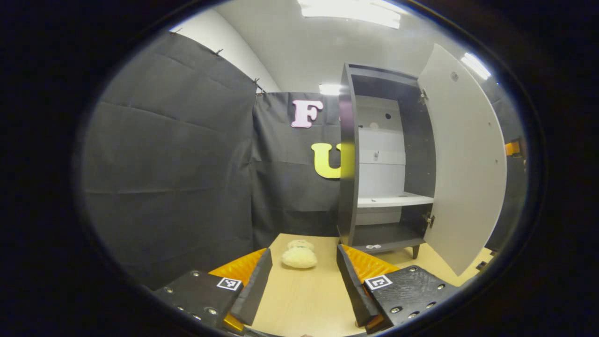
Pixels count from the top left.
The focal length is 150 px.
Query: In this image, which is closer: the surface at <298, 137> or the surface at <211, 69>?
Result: surface at <211, 69>
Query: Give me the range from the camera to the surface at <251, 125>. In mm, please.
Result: 1231
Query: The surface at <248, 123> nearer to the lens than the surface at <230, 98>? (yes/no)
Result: No
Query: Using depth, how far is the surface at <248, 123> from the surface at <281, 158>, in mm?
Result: 460
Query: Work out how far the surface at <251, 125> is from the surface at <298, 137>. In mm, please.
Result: 442
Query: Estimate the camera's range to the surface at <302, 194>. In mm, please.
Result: 1153
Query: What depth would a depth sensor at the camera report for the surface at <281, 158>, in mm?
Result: 1210
